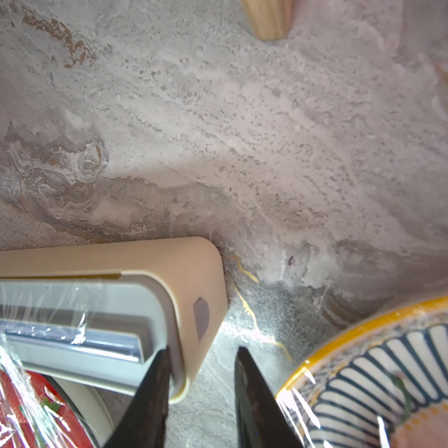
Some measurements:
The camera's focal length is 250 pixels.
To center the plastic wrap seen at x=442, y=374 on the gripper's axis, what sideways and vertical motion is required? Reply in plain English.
Slide 10.2 centimetres to the right and 1.4 centimetres down.
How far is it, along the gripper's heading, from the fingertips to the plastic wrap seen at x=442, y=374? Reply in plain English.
I'd say 0.6 centimetres.
